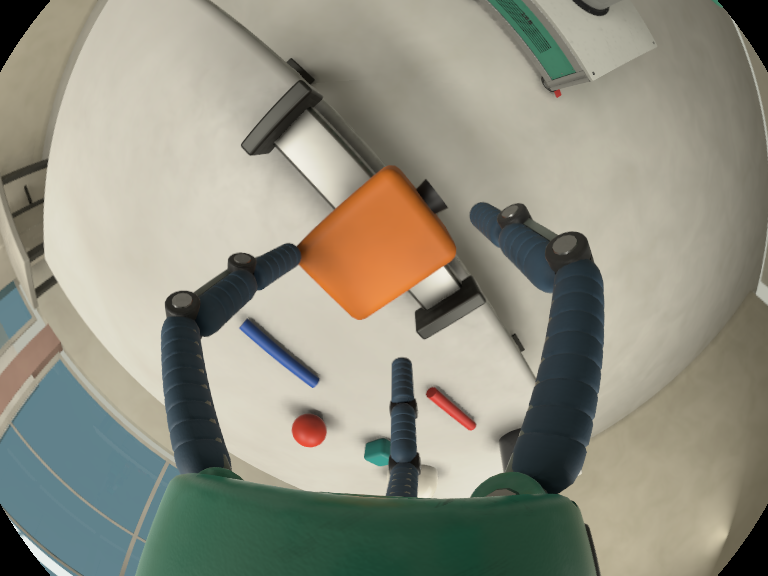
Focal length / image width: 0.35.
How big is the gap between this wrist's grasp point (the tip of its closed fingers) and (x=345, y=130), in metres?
0.147

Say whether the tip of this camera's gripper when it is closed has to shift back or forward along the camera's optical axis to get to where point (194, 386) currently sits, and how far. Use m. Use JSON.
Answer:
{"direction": "back", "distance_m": 0.109}

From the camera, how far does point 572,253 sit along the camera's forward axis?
61 mm

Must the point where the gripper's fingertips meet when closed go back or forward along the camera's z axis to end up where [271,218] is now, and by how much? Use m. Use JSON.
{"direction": "forward", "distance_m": 0.079}

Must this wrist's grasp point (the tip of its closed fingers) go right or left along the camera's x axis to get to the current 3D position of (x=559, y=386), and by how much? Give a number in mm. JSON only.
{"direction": "right", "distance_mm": 33}

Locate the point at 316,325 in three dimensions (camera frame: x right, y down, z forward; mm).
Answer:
(-81, 45, 309)

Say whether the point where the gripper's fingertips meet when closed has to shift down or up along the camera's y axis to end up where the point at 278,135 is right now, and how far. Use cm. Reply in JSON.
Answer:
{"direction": "up", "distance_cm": 11.8}

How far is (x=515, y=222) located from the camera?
98 millimetres

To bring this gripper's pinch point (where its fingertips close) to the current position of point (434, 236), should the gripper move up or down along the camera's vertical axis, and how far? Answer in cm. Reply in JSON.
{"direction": "up", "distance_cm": 2.6}

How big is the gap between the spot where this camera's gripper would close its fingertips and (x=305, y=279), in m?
0.141

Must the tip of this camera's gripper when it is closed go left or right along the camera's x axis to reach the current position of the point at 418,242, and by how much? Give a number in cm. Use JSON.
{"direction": "right", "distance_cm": 1.8}

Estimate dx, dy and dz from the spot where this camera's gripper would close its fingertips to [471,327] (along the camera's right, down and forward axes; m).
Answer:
(0.101, 0.050, 0.131)

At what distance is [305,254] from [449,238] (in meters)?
0.086

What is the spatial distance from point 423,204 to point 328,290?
0.260 ft

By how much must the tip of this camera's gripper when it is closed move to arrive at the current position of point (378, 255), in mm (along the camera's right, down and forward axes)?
(-5, -16, -14)

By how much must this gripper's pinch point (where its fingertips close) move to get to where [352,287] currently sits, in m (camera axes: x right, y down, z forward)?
(-0.021, 0.003, -0.003)

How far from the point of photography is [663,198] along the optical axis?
80.4 cm

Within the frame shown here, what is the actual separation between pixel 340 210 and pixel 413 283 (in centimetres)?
6.2

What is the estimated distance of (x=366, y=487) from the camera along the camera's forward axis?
60.1cm

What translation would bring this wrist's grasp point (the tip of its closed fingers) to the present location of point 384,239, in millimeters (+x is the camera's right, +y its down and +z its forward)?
(-1, -24, -19)
